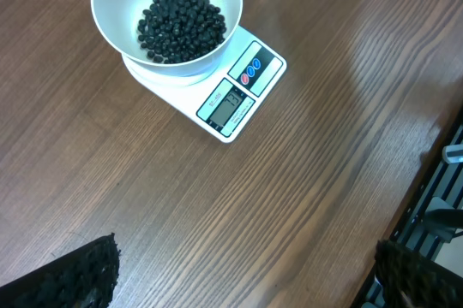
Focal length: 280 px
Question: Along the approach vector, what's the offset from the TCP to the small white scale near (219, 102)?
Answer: Approximately 30.2 centimetres.

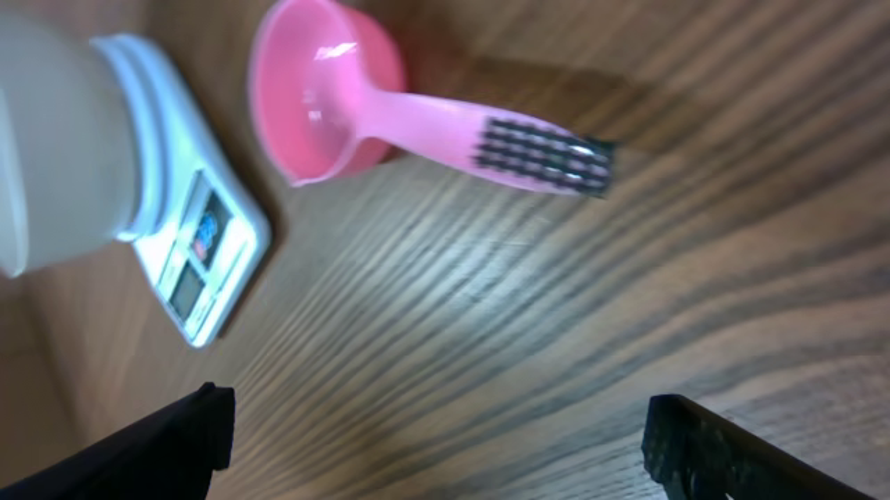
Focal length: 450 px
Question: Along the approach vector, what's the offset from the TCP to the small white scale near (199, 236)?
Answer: Approximately 19.8 centimetres.

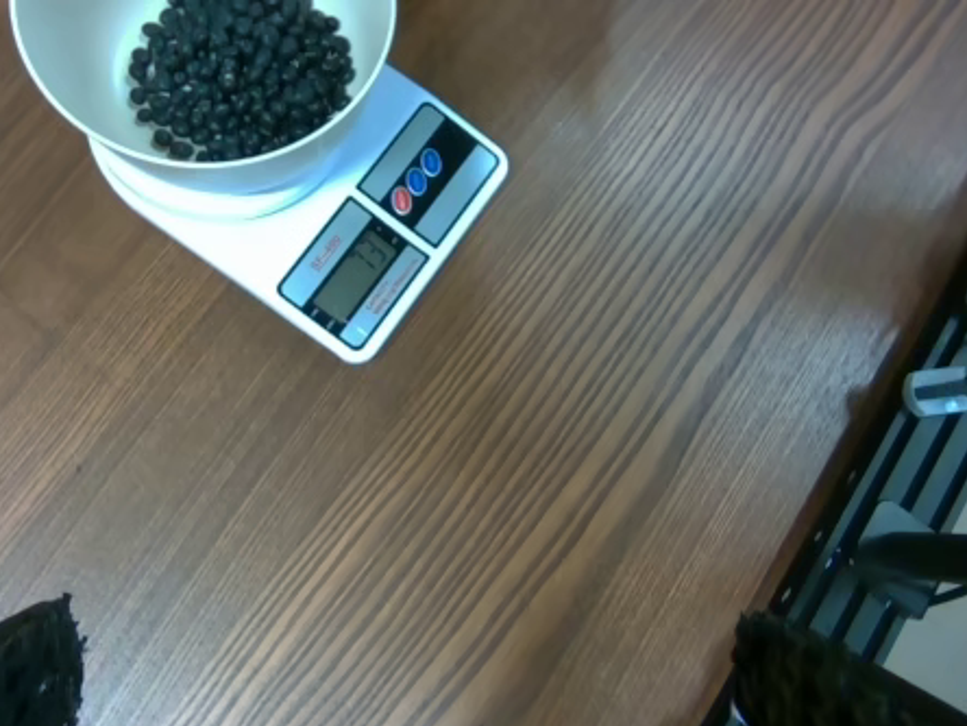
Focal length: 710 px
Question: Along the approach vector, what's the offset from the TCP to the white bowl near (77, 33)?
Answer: Approximately 30.7 centimetres.

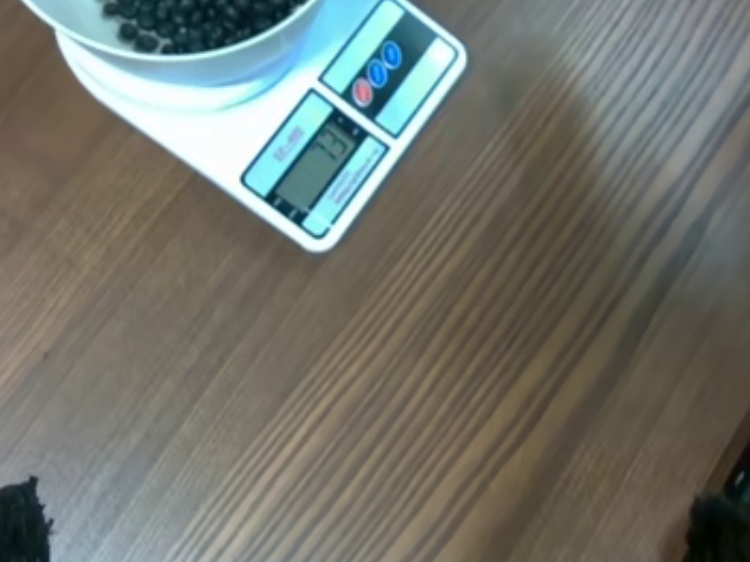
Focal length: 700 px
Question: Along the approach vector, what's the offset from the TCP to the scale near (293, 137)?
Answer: Approximately 30.4 centimetres.

